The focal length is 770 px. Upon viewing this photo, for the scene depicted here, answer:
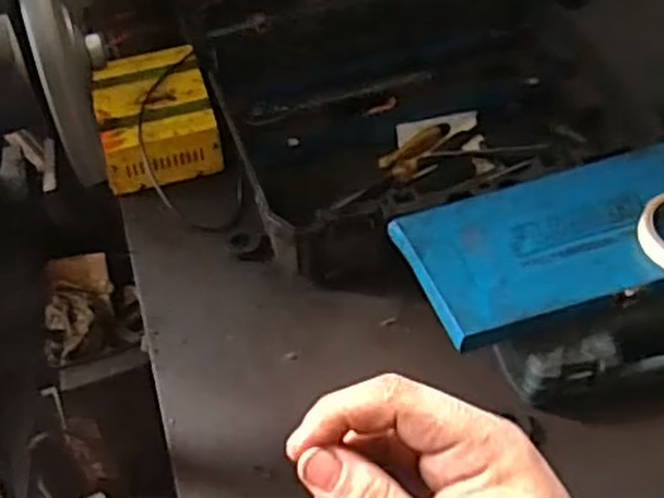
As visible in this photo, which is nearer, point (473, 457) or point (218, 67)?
point (473, 457)

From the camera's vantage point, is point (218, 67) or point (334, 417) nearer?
point (334, 417)

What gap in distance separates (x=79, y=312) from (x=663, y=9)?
104.4 cm

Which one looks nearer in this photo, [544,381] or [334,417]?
[334,417]

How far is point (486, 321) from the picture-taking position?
26.89 inches

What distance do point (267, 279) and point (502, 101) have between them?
38.8cm

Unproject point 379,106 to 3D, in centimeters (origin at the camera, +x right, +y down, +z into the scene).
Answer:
(5.7, -17.5, 95.5)

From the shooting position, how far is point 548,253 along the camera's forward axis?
2.384 ft

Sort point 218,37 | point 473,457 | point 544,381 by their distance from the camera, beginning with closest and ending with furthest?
point 473,457
point 544,381
point 218,37

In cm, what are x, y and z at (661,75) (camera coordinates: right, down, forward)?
(52.6, -28.0, 129.4)

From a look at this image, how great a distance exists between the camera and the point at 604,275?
2.334ft

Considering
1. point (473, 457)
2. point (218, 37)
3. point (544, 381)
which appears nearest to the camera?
point (473, 457)

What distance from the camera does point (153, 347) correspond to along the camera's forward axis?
2.518ft

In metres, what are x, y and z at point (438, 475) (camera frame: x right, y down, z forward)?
(0.037, 0.080, 0.283)

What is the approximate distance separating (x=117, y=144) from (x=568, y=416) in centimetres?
55.7

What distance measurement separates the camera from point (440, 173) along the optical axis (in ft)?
2.933

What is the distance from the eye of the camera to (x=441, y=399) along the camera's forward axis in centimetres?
28.2

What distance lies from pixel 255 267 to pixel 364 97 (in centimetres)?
28.1

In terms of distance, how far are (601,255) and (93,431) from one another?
2.678ft

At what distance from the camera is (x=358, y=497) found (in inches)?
10.90

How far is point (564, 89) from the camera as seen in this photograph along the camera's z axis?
941mm

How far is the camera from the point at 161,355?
2.499 ft

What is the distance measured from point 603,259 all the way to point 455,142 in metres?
0.265
